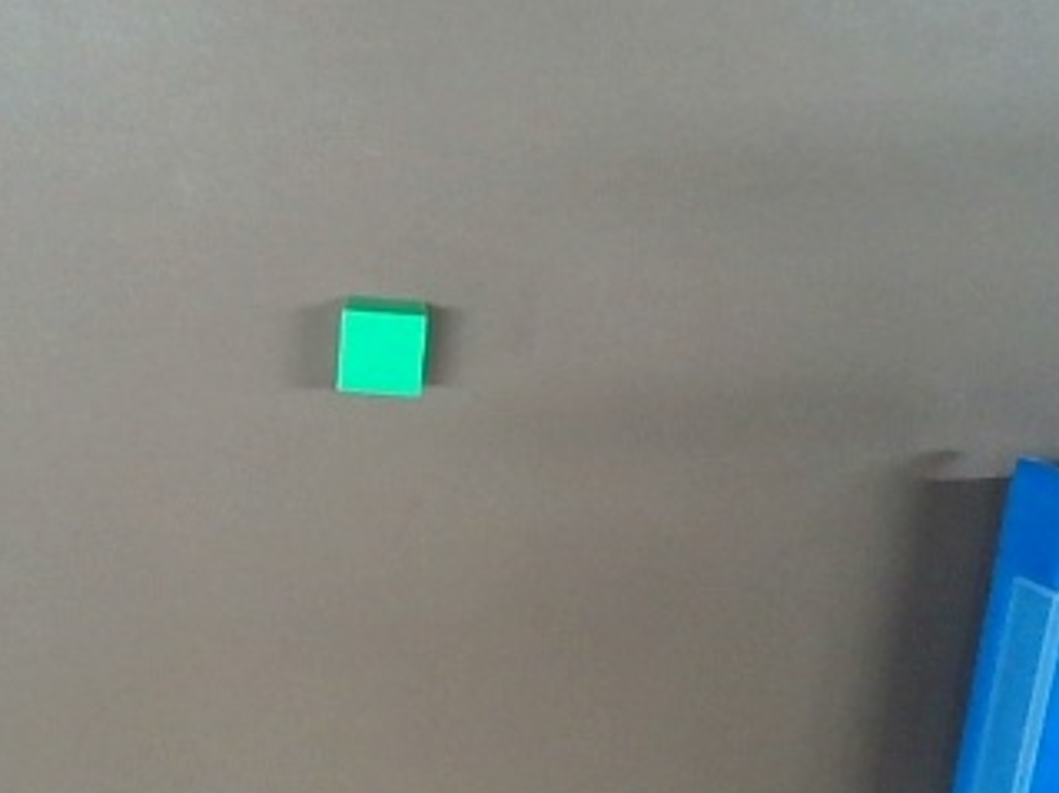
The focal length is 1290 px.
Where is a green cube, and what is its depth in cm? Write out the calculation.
Location: (376, 333)
Edge pixels: (379, 392), (386, 302)
Apparent size = sqrt((386 - 379)^2 + (392 - 302)^2) = 90 px
Actual size: about 3.8 cm
Depth = focal length * actual size / apparent size = 1290 * 3.8 / 90 = 54.5 cm
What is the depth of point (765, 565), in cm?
59.3
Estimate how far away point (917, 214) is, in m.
0.547
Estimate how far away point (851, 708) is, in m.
0.613
